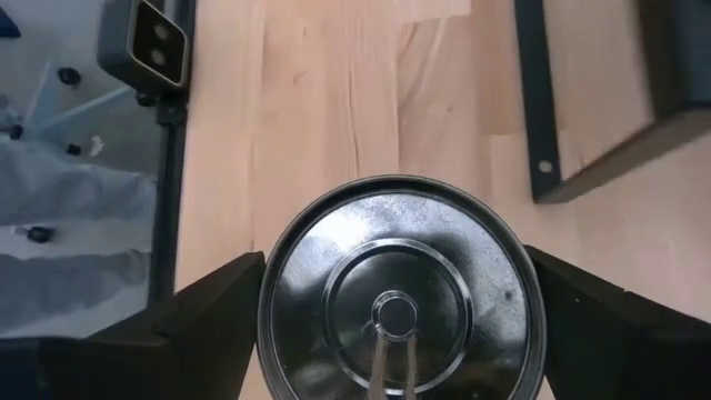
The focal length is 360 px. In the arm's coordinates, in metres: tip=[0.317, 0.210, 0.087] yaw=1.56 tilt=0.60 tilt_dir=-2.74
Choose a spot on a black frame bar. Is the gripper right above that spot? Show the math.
Black frame bar: at (674, 21)
Where the gripper would land: (387, 263)
Offset right in the picture ≈ 0.063 m
Offset up in the picture ≈ 0.045 m
Picture right, in the arm's axes = (cos(yaw), sin(yaw)) = (cos(1.56), sin(1.56)) = (0.011, 1.000)
Picture up, in the arm's axes = (-sin(yaw), cos(yaw)) = (-1.000, 0.011)
Move = offset right · picture right + offset up · picture up = 0.063 · (0.011, 1.000) + 0.045 · (-1.000, 0.011) = (-0.044, 0.063) m
Goal = tip + move = (0.317, 0.210) + (-0.044, 0.063) = (0.273, 0.273) m
Length of the move = √((-0.044)² + 0.063²) = 0.077 m
Lined up (within 0.02 m)? 0.077 ≥ 0.02, so no
